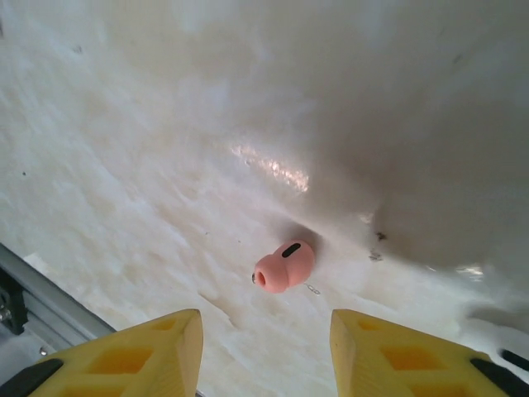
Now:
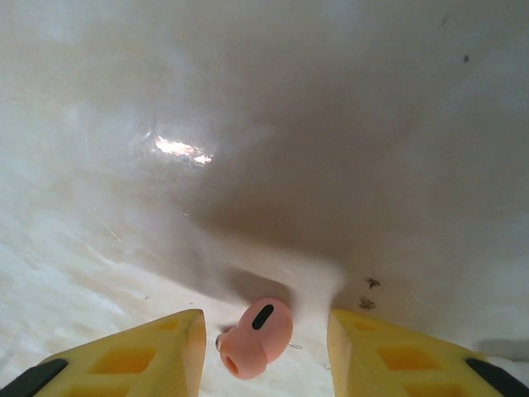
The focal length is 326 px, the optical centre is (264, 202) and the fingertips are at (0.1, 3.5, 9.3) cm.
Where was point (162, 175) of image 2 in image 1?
[237, 132]
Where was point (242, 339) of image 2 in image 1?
[272, 261]
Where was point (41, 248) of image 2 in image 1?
[141, 183]
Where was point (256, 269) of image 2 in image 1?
[293, 216]
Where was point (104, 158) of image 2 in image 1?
[200, 116]
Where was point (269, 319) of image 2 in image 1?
[295, 252]
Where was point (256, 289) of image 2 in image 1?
[290, 232]
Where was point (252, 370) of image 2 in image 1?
[277, 286]
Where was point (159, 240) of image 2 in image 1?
[225, 184]
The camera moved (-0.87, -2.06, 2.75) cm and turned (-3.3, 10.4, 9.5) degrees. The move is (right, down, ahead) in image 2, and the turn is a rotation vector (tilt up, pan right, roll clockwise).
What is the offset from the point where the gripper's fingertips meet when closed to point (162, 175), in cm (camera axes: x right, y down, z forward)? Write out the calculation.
In image 1: (237, 132)
Lens distortion: small
With the camera's turn undone = (237, 132) rotated by (3.3, -10.4, -9.5) degrees = (162, 120)
Parallax in y = 120 - 175 = -55 px
Pixels from centre = 120 - 202 = -82 px
Depth = (focal length · move down - pixels from centre · move ahead) / parallax = (326 · (-2.06) - (-82) · 2.75) / (-55) = (-671.56 - (-225.5)) / (-55) = -446.06 / (-55) = 8.1 cm
Right of the camera = (x - centre x) · depth / focal length = (162 - 264) · 8.1 / 326 = -2.5 cm
Down from the camera = (y - centre y) · depth / focal length = (175 - 202) · 8.1 / 326 = -0.7 cm
Offset = (right, down, depth) - fingertips = (-2.5, -0.7, 8.1) - (0.1, 3.5, 9.3) = (-2.6, -4.2, -1.2) cm
Is that point where the fingertips would close? no
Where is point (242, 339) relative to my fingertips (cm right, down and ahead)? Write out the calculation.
In image 1: (272, 261)
Lens distortion: small
With the camera's turn undone = (272, 261) rotated by (3.3, -10.4, -9.5) degrees = (221, 245)
Parallax in y = 245 - 339 = -94 px
Pixels from centre = 245 - 202 = 43 px
Depth = (focal length · move down - pixels from centre · move ahead) / parallax = (326 · (-2.06) - 43 · 2.75) / (-94) = (-671.56 - 118.25) / (-94) = -789.81 / (-94) = 8.4 cm
Right of the camera = (x - centre x) · depth / focal length = (242 - 264) · 8.4 / 326 = -0.6 cm
Down from the camera = (y - centre y) · depth / focal length = (339 - 202) · 8.4 / 326 = 3.5 cm
Offset = (right, down, depth) - fingertips = (-0.6, 3.5, 8.4) - (0.1, 3.5, 9.3) = (-0.7, 0.0, -0.9) cm
Is that point where the fingertips would close? yes
